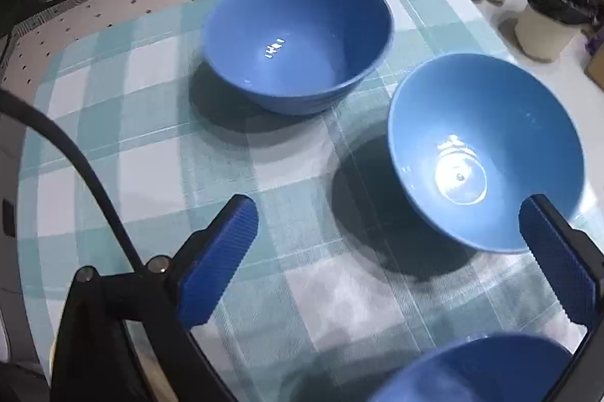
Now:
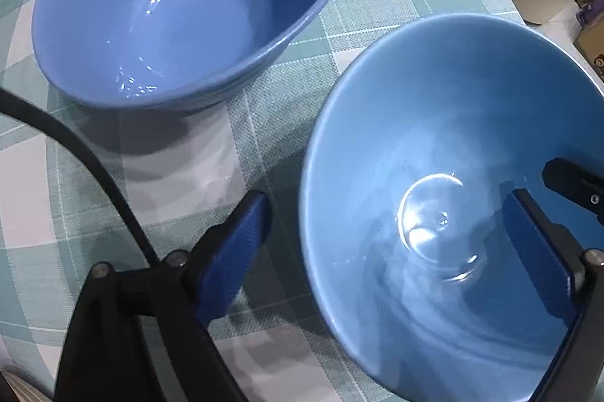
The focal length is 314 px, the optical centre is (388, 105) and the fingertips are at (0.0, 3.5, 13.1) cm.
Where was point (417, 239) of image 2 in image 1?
[446, 187]
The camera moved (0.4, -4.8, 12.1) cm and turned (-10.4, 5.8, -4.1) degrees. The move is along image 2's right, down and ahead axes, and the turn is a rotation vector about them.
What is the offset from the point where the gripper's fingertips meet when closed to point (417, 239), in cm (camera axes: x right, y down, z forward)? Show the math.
In image 1: (446, 187)
Lens distortion: small
With the camera's turn undone = (446, 187) rotated by (10.4, -5.8, 4.1) degrees = (409, 130)
Parallax in y = 130 − 239 = -109 px
Pixels from centre = 130 − 105 = 25 px
Depth = (focal length × move down − pixels from centre × move ahead) ÷ parallax = (314 × (-4.8) − 25 × 12.1) ÷ (-109) = (-1507.2 − 302.5) ÷ (-109) = -1809.7 ÷ (-109) = 16.6 cm
Right of the camera ≈ 1.7 cm
Down from the camera ≈ 7.6 cm
Offset = (right, down, depth) − fingertips = (1.7, 7.6, 16.6) − (0.0, 3.5, 13.1) = (1.7, 4.1, 3.5) cm
Would closing now pinch that exact spot? no
